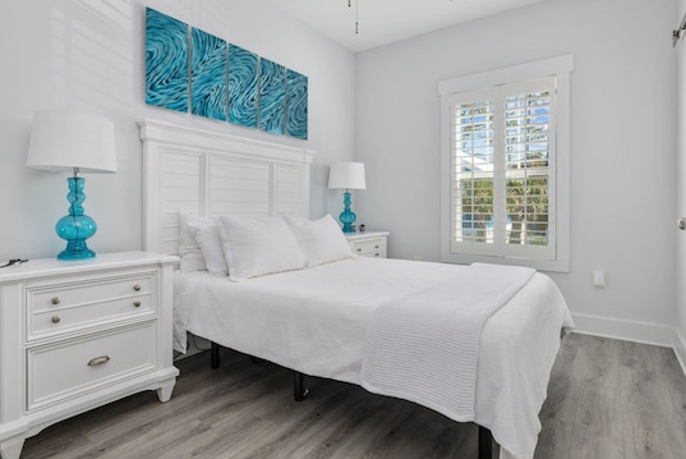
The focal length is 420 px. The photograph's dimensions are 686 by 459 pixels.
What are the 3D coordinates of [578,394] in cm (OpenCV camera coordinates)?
(130, 92, 244)

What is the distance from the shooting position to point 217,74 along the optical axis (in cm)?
308

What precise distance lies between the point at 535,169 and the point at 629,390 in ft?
6.15

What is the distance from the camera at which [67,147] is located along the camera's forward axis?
187 cm

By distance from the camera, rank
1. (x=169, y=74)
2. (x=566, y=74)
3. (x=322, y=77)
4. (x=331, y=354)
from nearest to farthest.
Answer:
(x=331, y=354) < (x=169, y=74) < (x=566, y=74) < (x=322, y=77)

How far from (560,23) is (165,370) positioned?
401cm

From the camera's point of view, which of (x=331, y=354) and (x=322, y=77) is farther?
(x=322, y=77)

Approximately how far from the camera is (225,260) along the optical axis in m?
2.68

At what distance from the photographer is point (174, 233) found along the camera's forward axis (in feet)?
9.21

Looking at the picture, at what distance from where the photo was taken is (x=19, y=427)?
1.66 m

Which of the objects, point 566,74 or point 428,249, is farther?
point 428,249

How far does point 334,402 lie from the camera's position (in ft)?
7.50

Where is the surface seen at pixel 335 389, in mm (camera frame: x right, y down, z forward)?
(-48, 915, 2439)

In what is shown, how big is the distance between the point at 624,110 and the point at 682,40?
0.57 meters

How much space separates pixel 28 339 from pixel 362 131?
3767 millimetres

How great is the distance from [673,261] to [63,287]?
158 inches

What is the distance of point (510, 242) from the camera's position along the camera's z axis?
385cm

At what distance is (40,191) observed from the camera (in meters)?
2.15

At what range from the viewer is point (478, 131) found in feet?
13.1

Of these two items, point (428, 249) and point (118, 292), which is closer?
point (118, 292)

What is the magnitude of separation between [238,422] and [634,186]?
3.35 m

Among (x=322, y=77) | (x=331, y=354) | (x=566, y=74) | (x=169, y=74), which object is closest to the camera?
(x=331, y=354)

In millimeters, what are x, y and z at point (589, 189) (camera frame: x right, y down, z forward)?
(2027, -331, 3551)
